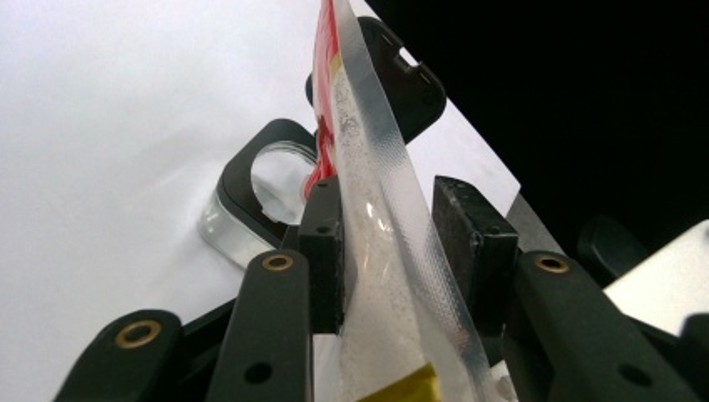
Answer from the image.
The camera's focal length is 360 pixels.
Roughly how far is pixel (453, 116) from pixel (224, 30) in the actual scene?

Around 0.286 meters.

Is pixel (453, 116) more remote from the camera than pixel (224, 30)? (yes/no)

Yes.

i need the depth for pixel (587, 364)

Around 0.051 meters.

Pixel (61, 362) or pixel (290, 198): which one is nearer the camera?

Pixel (61, 362).

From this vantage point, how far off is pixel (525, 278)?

Around 0.070 meters.

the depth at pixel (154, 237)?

Around 0.244 meters.

